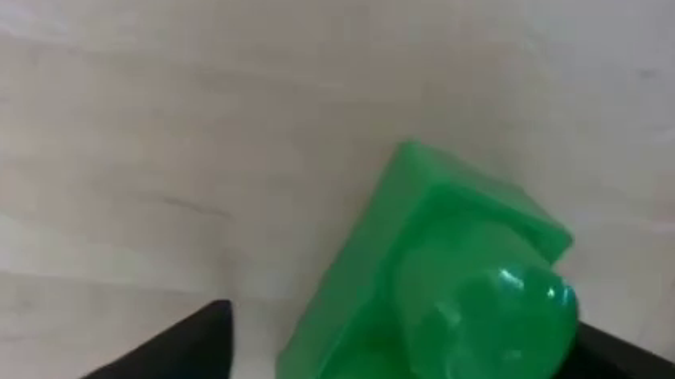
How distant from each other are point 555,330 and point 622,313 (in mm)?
63

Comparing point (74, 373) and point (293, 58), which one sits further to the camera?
point (74, 373)

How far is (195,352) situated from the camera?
0.079m

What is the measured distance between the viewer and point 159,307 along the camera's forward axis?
4.26 inches

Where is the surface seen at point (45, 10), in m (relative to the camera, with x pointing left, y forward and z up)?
(0.047, 0.083, 0.029)

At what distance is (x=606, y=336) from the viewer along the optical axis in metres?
0.084

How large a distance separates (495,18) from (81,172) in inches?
3.10

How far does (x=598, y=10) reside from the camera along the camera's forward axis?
9.2 centimetres

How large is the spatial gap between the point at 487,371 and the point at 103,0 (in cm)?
8.1

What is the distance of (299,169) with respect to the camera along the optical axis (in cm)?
9.9

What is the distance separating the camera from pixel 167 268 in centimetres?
10.5

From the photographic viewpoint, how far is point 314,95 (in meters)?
0.093

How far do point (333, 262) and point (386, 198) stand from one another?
2.1 cm

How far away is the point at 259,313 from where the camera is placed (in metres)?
0.111

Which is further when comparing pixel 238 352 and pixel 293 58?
pixel 238 352

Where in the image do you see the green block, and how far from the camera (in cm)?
(423, 339), 7.1 cm

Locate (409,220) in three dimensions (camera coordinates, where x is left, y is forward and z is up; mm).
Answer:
(-11, 83, -5)
